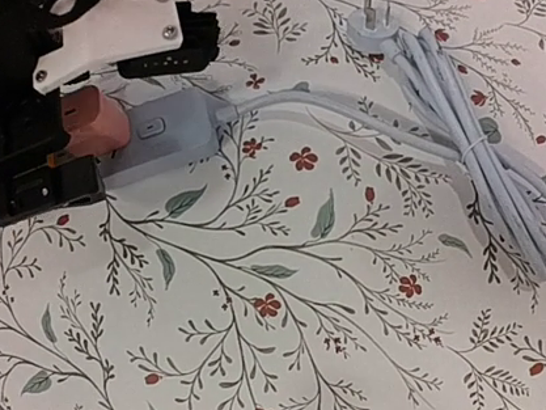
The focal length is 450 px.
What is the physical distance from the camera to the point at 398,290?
261 millimetres

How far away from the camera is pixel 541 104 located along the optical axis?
273 millimetres

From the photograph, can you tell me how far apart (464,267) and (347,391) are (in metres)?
0.104

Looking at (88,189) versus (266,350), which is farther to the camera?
(266,350)

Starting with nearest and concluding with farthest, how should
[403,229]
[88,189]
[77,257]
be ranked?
[88,189] < [403,229] < [77,257]

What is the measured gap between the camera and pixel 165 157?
0.907 ft

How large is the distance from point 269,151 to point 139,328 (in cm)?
14.5

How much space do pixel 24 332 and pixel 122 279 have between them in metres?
0.096

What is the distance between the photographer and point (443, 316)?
0.253 m

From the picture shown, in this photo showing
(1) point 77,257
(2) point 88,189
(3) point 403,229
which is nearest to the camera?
(2) point 88,189

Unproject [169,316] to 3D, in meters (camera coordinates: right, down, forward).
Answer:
(-0.067, 0.072, 0.278)

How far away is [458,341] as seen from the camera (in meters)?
0.248

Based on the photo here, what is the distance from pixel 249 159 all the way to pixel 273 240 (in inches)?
2.23

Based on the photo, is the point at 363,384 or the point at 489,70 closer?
the point at 363,384

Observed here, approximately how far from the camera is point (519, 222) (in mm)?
226

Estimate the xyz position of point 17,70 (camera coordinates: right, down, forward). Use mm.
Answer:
(-116, -63, 176)

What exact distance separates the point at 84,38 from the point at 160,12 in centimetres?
3.9

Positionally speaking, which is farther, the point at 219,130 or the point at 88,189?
the point at 219,130

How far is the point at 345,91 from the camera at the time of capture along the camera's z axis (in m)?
0.296

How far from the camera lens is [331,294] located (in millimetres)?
267

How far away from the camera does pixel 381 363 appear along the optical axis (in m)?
0.253

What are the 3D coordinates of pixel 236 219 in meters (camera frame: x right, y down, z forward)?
(-0.023, 0.009, 0.286)

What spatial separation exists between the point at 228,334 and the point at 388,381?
103 mm
